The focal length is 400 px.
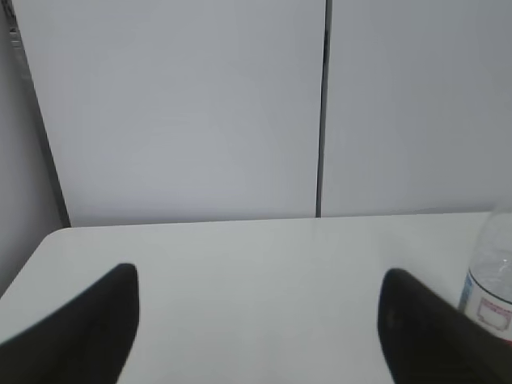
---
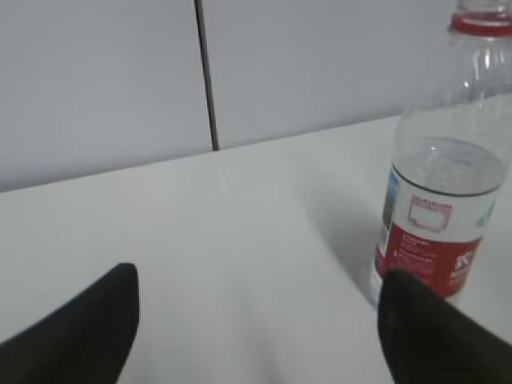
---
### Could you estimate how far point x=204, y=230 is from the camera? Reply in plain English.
The depth is 38.9 cm.

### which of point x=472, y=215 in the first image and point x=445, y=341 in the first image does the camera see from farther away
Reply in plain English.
Point x=472, y=215 in the first image, it's more distant.

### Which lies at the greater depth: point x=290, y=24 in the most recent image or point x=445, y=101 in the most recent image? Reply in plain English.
Point x=290, y=24 in the most recent image, I'd say.

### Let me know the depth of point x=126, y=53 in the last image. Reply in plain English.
Looks like 43.0 cm.

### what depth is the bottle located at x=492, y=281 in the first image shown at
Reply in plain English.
Its depth is about 29.9 cm.

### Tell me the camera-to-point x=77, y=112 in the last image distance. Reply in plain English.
About 45.6 cm from the camera.

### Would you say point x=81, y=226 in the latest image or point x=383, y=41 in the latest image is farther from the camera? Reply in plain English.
It would be point x=383, y=41 in the latest image.

